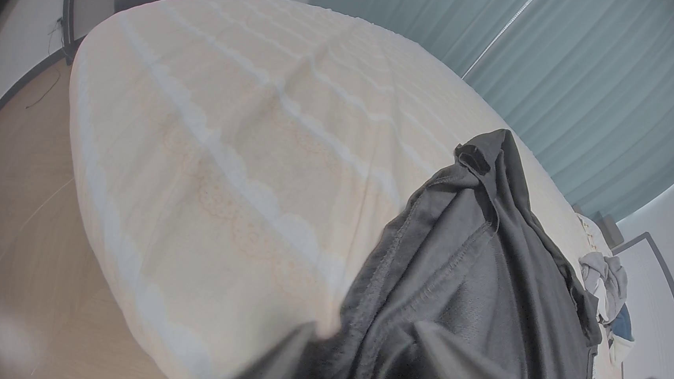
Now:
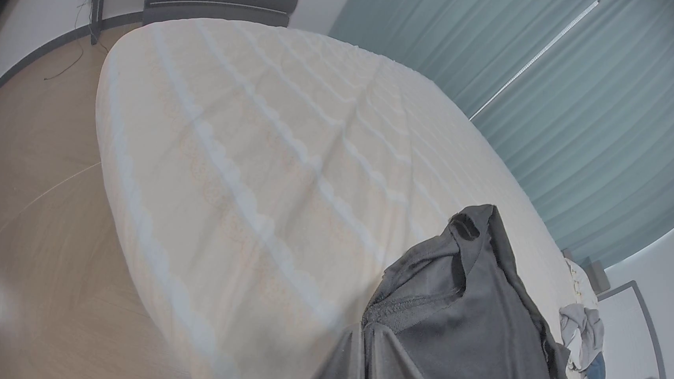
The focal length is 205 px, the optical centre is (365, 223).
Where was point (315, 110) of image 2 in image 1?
[280, 48]
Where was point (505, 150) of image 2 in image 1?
[501, 107]
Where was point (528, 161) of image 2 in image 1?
[525, 118]
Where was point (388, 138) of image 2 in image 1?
[367, 73]
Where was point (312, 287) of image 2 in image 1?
[268, 198]
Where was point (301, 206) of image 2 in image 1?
[258, 118]
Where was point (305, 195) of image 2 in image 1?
[265, 109]
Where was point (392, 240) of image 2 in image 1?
[378, 156]
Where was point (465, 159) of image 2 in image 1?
[458, 105]
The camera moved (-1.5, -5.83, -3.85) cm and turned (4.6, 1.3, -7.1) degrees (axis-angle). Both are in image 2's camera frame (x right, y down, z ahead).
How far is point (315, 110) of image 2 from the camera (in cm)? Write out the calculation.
In image 1: (280, 48)
Lens distortion: too large to triangulate
Depth ≈ 24.2 cm
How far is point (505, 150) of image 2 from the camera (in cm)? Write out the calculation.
In image 1: (501, 107)
Lens distortion: too large to triangulate
Depth ≈ 129.3 cm
